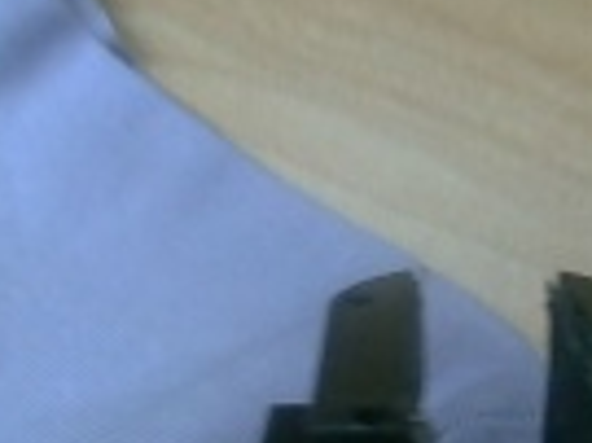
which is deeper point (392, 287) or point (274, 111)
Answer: point (274, 111)
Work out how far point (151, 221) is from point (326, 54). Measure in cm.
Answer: 4.6
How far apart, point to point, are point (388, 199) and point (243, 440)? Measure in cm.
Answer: 5.3
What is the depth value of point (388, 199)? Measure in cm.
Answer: 15.8
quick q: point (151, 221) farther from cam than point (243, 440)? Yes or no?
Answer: Yes
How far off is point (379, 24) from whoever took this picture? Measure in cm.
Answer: 17.7
